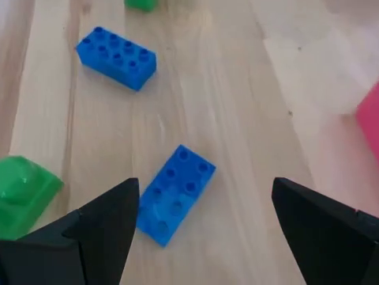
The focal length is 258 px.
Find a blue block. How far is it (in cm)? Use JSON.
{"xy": [176, 194], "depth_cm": 16.3}
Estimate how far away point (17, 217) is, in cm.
15.3
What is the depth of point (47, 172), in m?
0.167
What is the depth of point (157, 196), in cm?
16.1
